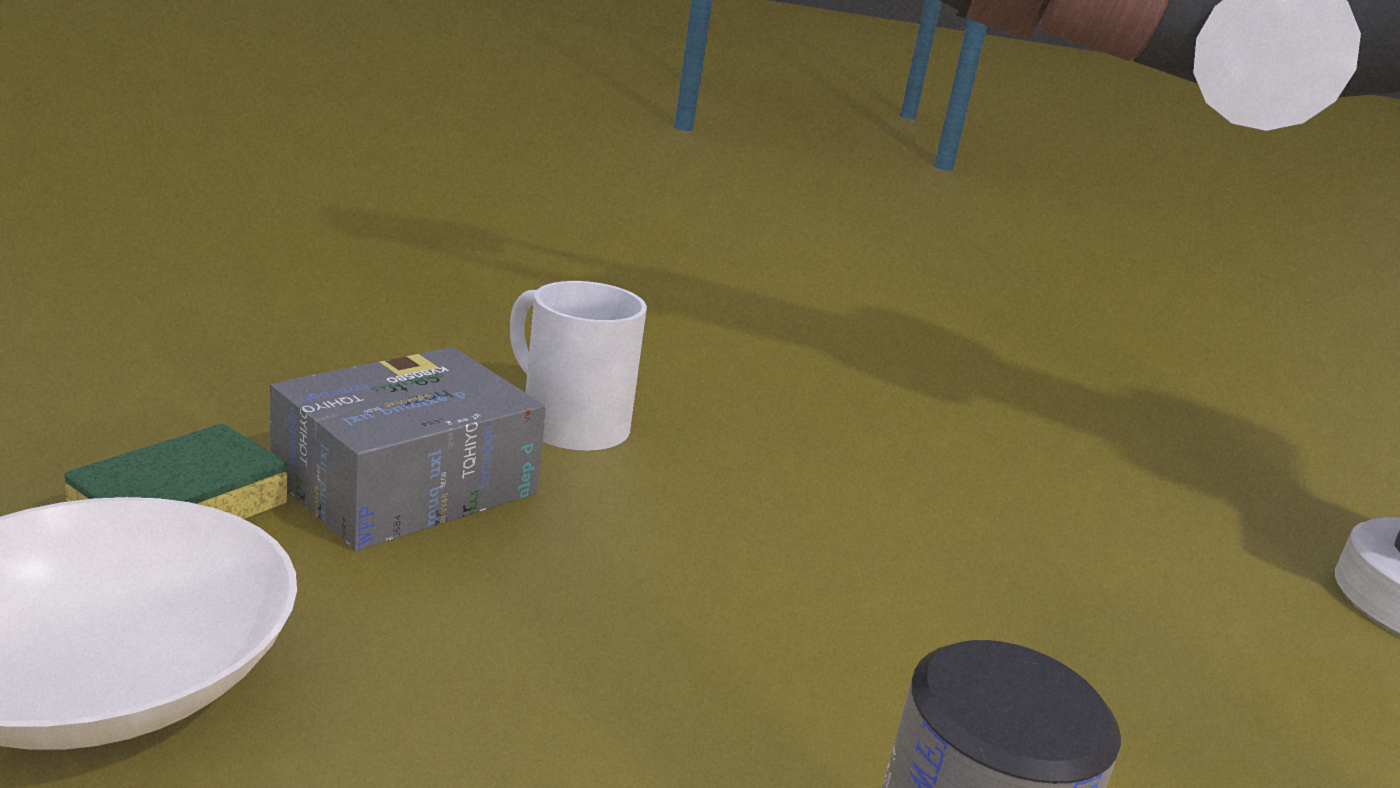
Operator: When you look at this photo, can you tell me which of the two, the mug at pixel (581, 360) or the bowl at pixel (129, 616), is positioned farther away from the camera that took it?
Robot: That would be the mug.
Operator: Who's farther from the camera here, the surface at (1229, 127) or the sponge at pixel (190, 473)?
Robot: The surface at (1229, 127), by depth.
Operator: Of the box at pixel (405, 443) and the surface at (635, 374), which sits deeper in the scene?
Robot: The surface at (635, 374), I'd say.
Operator: Work out how far the surface at (136, 729) is from the camera's viewpoint. Use inches.
Robot: About 16.9 inches from the camera.
Operator: How much distance separates the camera from the surface at (785, 661)? Use inches.
Robot: 22.4 inches, roughly.
Operator: Quick one: depth of the surface at (574, 296)? Use inches.
Robot: 30.1 inches.
Operator: Next, the distance between the box at pixel (405, 443) and the sponge at pixel (190, 473). Use inches.
Robot: Just about 4.4 inches.
